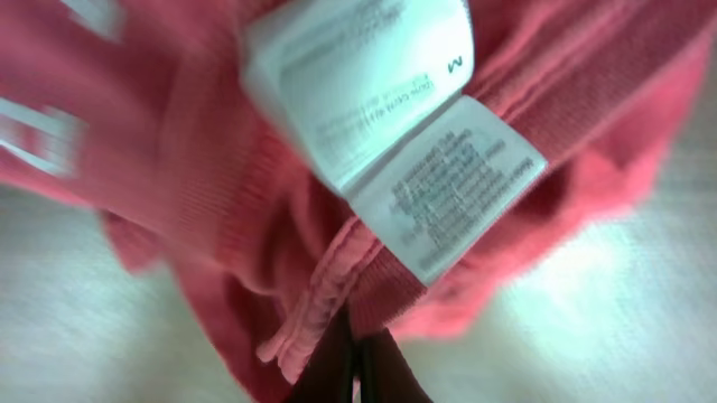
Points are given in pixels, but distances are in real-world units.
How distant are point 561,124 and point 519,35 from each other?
3.6 centimetres

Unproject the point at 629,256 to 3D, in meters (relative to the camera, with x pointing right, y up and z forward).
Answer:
(0.135, -0.028, 0.178)

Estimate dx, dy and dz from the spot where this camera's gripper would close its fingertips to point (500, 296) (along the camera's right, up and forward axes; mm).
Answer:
(75, -15, 93)

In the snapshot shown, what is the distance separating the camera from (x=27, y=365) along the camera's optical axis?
21.1 cm

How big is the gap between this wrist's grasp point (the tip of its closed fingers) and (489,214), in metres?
0.060

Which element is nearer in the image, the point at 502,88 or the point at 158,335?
the point at 502,88

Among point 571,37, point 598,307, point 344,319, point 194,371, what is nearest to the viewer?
point 344,319

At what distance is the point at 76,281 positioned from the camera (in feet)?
0.612

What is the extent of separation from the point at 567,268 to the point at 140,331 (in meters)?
0.230

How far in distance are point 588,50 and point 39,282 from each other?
27.3 centimetres

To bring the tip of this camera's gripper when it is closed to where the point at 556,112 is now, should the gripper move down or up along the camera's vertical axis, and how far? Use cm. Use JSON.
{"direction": "up", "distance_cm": 6.7}

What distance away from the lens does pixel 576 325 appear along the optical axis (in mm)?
195

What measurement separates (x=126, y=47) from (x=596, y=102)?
177mm

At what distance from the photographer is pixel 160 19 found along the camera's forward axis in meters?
0.133

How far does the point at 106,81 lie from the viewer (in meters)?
0.137

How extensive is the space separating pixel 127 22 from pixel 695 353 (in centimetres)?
32.3

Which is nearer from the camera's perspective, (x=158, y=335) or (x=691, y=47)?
(x=691, y=47)

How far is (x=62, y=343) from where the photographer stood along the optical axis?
0.204 m

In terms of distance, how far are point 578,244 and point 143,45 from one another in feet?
0.682

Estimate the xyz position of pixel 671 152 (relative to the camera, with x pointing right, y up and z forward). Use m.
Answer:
(0.137, 0.021, 0.156)

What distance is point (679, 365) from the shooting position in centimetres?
20.7

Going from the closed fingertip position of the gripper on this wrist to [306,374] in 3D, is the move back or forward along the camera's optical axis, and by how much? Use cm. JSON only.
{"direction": "back", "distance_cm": 3.2}

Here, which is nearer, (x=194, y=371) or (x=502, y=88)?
(x=502, y=88)

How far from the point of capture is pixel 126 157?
14.4 centimetres

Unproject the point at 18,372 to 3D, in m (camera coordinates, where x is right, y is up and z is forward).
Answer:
(-0.199, -0.102, 0.214)

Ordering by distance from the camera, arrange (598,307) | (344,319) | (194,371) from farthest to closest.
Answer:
(194,371) > (598,307) > (344,319)

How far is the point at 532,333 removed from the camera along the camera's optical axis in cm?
19.8
